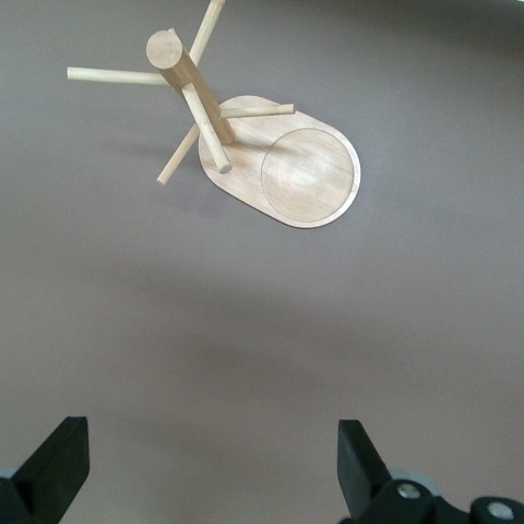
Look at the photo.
The remaining forward travel before the fingers are even with the rack @ [249, 143] is 16.0 inches.
The left-right offset of the rack @ [249, 143] with respect to the end effector is 0.8 inches to the right.
